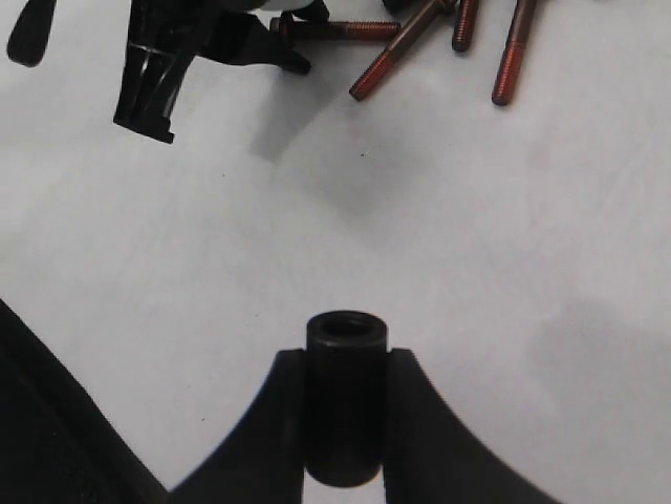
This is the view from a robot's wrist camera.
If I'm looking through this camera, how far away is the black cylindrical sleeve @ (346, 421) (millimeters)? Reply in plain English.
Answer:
Measured from the camera, the black cylindrical sleeve @ (346, 421) is 104 mm away.
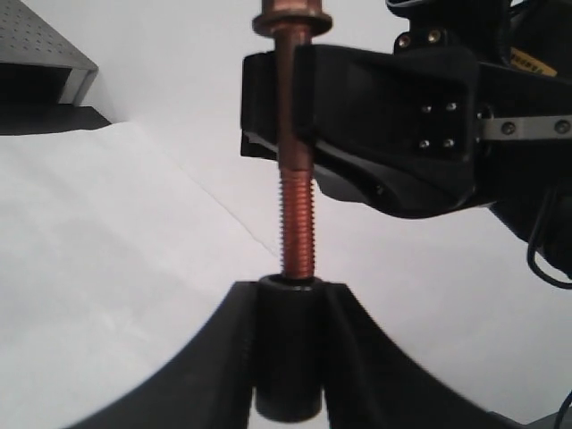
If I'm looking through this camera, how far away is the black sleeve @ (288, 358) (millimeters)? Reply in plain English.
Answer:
Measured from the camera, the black sleeve @ (288, 358) is 103 mm away.
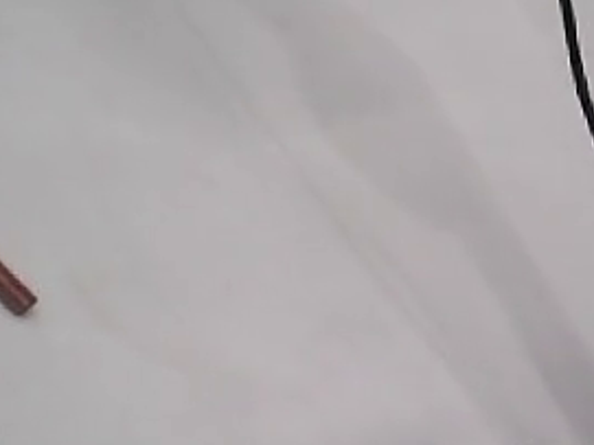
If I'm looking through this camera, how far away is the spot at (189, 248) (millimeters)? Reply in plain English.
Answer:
Measured from the camera, the spot at (189, 248) is 459 mm away.
